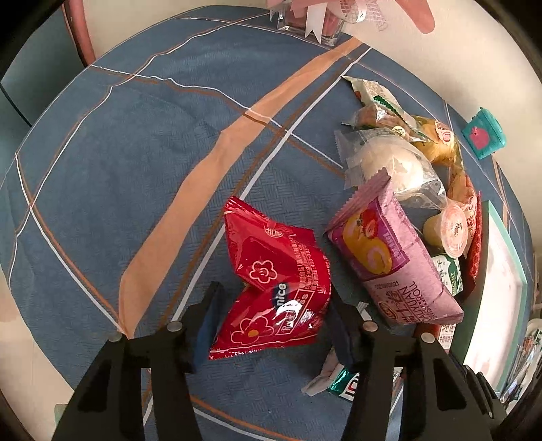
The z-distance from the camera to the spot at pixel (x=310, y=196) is 148 millimetres.
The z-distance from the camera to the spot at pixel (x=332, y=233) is 132 millimetres.
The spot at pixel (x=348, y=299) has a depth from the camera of 133 millimetres.
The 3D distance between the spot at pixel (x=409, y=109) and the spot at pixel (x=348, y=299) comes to 269 millimetres.
